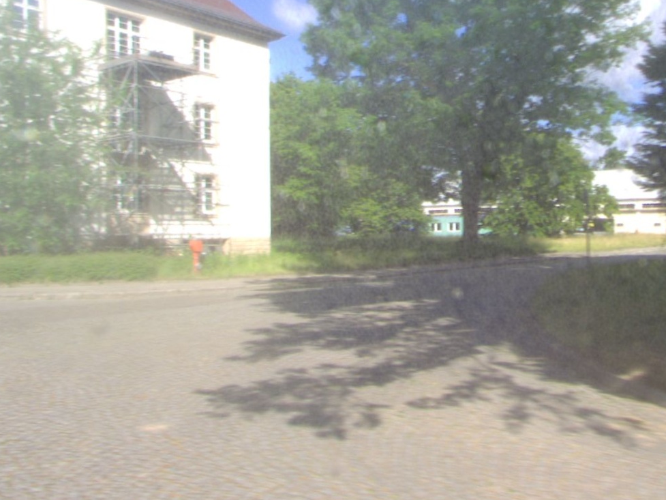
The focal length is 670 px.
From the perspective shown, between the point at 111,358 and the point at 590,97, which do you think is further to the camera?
the point at 590,97

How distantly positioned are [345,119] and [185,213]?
442 inches

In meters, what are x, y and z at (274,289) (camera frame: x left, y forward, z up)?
(1.39, 17.16, -0.95)

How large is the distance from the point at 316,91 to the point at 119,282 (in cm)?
1332

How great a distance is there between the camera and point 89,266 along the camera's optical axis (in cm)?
2023

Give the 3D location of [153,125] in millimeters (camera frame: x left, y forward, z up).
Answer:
(8427, 33540, 5714)

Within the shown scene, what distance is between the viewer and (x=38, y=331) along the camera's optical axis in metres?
10.9

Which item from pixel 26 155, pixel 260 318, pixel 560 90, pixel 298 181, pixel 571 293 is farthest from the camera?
pixel 298 181

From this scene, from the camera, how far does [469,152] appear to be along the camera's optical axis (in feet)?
101

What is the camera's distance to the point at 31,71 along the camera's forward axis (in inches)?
856

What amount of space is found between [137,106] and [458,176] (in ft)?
49.3

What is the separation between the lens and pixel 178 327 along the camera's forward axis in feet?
36.2

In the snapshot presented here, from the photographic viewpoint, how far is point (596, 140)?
35475 millimetres

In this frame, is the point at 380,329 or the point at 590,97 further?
the point at 590,97

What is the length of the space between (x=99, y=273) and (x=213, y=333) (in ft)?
36.2

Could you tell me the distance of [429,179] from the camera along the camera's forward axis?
35.2 metres

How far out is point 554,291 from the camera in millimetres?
13324

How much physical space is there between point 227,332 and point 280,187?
37.5 meters

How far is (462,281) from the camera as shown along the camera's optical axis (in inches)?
746

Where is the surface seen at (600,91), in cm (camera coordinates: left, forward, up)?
(-1371, 3256, 782)

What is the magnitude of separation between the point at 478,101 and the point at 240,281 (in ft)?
55.1

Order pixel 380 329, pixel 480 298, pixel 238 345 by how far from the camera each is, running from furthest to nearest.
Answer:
pixel 480 298
pixel 380 329
pixel 238 345

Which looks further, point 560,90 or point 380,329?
point 560,90
